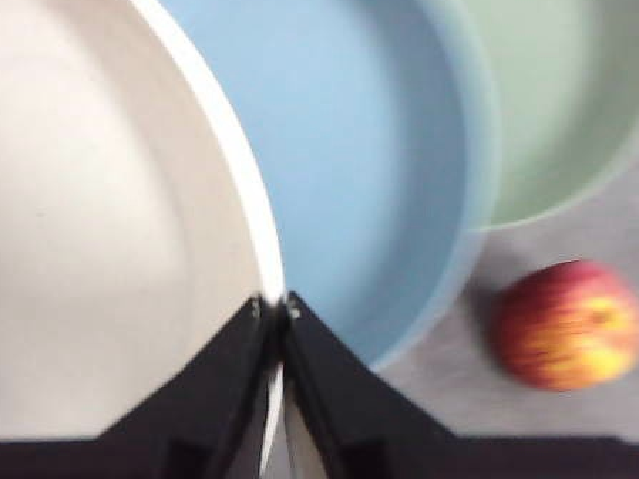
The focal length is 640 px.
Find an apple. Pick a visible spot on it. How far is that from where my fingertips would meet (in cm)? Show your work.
Where the fingertips would meet: at (273, 314), depth ~ 13.3 cm
Apple: at (568, 324), depth ~ 36.4 cm
Forward = object depth - fingertip depth = 36.4 - 13.3 = 23.1 cm
Right of the fingertips ~ 16.5 cm
Down from the fingertips ~ 5.2 cm
Distance = sqrt(forward**2 + right**2 + down**2) = sqrt(23.1**2 + 16.5**2 + 5.2**2) = 28.9 cm
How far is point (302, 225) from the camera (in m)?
0.287
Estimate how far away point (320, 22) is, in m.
0.272
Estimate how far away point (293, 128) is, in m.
0.287
